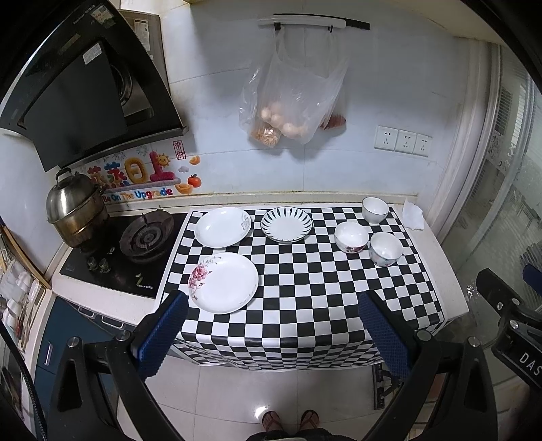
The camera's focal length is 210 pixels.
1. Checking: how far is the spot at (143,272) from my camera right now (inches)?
23.2
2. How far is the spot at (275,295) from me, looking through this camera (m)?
0.539
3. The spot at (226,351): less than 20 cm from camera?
no
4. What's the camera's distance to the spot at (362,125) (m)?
0.594
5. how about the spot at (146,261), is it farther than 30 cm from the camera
yes
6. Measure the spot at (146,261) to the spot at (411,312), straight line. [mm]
856
